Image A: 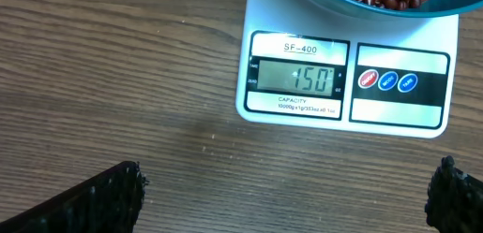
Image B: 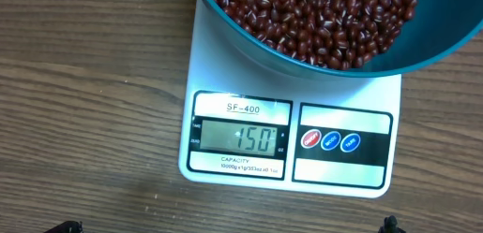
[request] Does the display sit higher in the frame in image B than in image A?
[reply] No.
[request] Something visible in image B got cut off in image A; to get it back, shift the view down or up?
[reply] Up.
